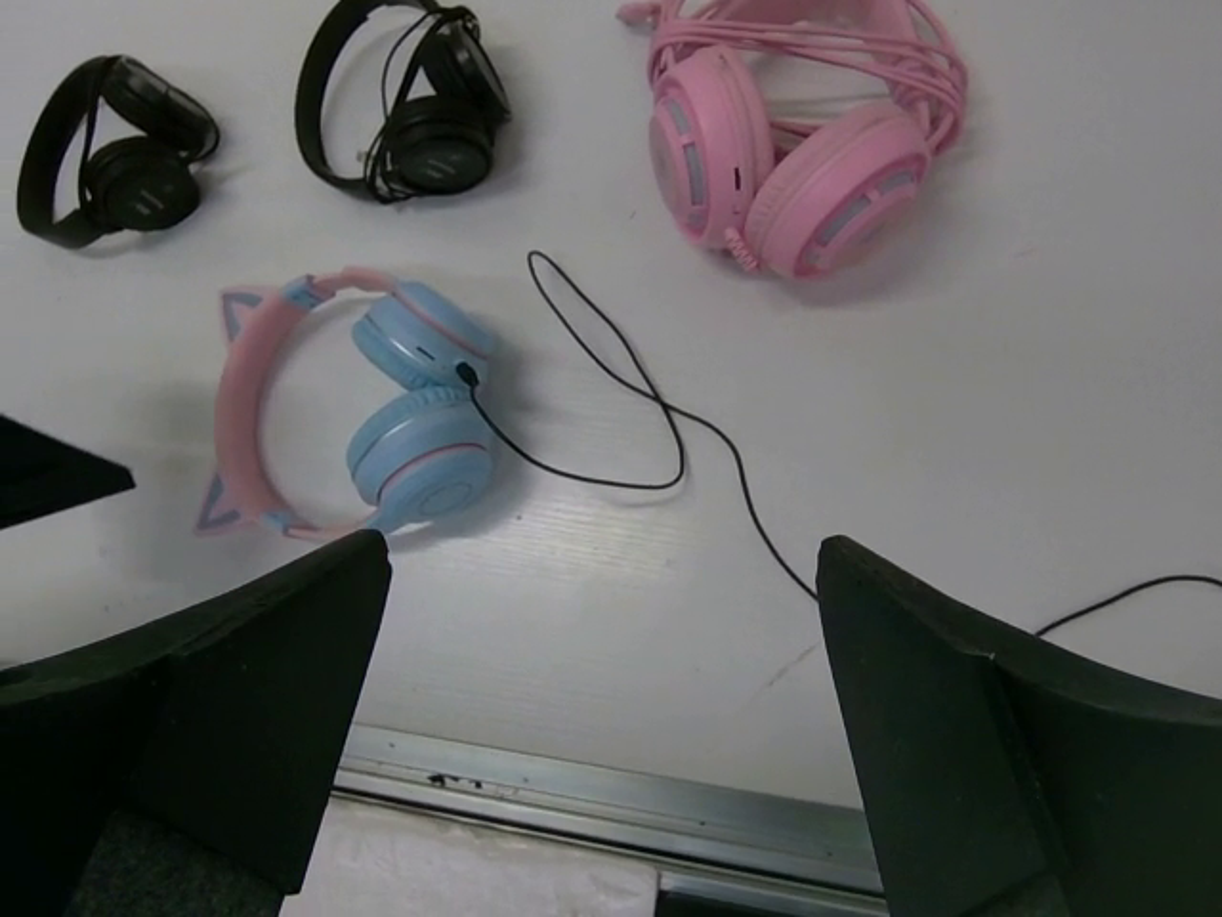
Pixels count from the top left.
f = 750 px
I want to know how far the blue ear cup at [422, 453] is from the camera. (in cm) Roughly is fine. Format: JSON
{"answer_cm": 41}

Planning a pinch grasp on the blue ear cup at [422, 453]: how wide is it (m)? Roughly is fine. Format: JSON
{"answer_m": 0.08}

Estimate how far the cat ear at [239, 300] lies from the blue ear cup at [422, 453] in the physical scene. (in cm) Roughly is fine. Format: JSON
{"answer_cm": 24}

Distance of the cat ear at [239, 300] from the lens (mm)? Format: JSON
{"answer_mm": 542}

